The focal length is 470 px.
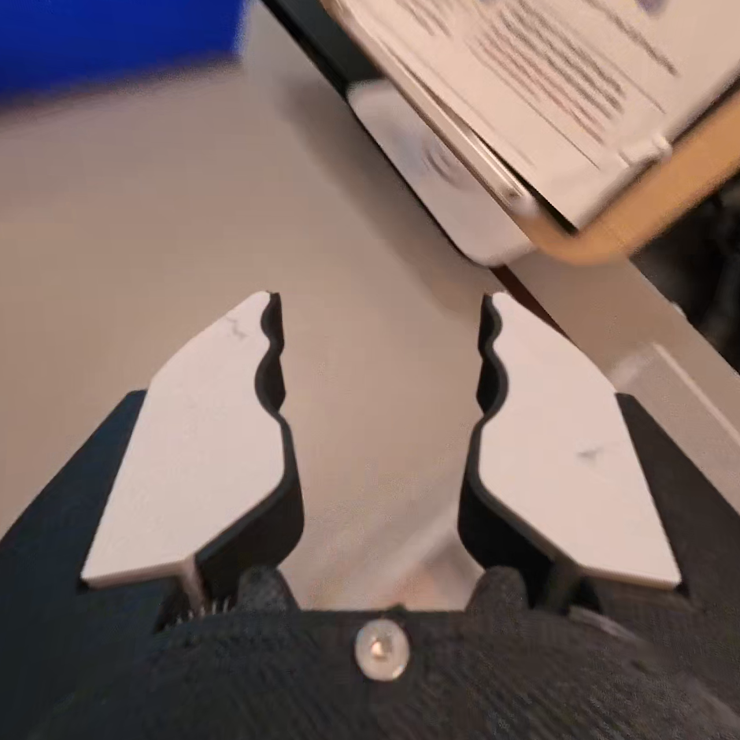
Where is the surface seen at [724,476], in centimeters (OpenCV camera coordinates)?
(22.4, 6.5, 29.5)

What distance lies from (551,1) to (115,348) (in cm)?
34.7

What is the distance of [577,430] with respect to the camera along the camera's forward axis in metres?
0.083

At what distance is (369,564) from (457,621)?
24.4 cm

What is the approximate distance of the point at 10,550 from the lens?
0.220 ft

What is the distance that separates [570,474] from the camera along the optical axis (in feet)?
0.248

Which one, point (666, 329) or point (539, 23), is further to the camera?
point (666, 329)

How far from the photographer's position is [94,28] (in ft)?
1.032

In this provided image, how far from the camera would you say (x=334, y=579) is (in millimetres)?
275

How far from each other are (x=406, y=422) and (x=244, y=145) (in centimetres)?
26.7

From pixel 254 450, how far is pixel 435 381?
27.8 centimetres

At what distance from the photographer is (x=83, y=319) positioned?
0.940 ft

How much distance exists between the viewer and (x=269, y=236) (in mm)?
353

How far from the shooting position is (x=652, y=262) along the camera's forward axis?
5.481ft

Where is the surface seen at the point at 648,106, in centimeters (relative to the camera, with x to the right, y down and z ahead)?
(17.0, -16.2, 26.5)

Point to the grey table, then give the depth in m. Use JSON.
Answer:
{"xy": [67, 250], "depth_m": 0.299}

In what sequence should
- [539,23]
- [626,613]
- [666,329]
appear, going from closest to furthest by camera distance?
[626,613], [539,23], [666,329]
